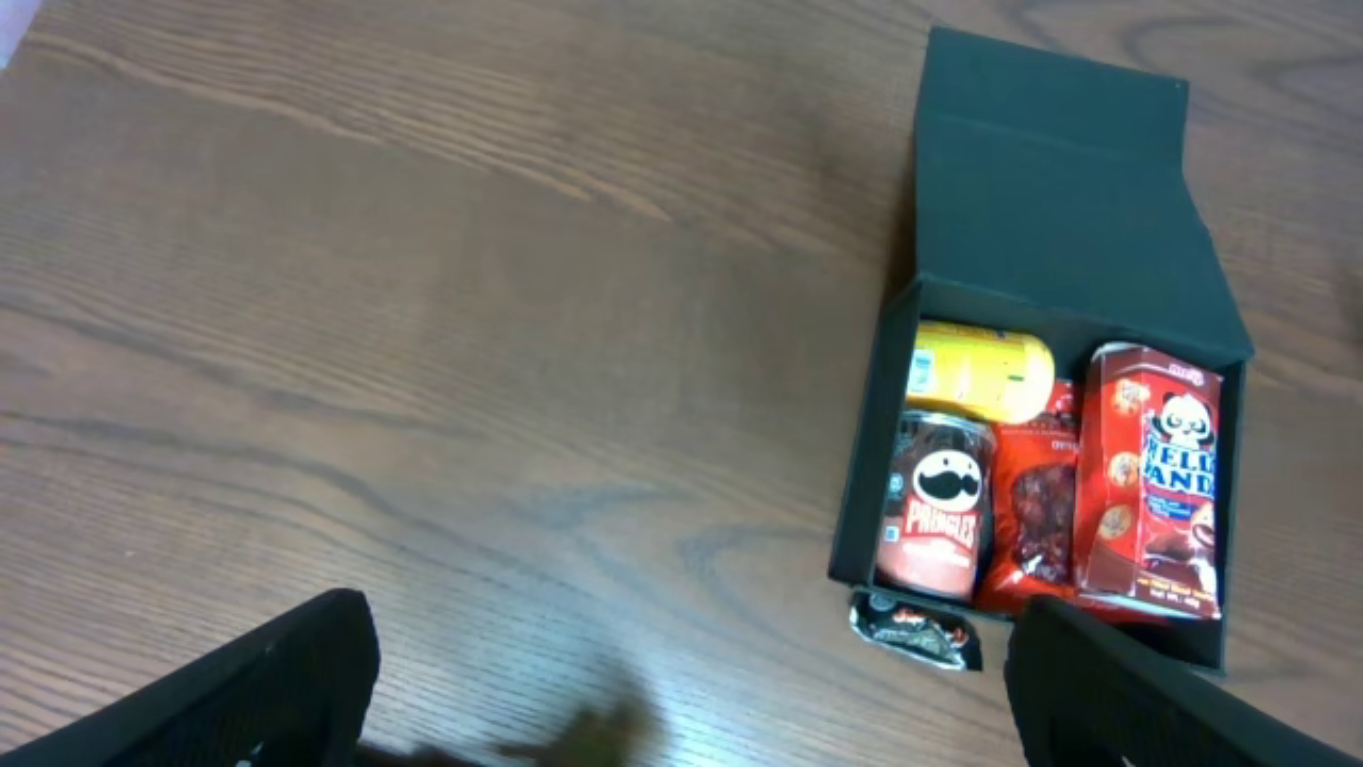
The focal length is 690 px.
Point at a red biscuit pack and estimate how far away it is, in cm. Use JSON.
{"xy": [1146, 437], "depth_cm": 37.9}
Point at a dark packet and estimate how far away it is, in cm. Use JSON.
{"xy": [925, 635], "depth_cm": 42.6}
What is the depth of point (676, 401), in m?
0.469
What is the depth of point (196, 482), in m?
0.456
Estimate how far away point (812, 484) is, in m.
0.459
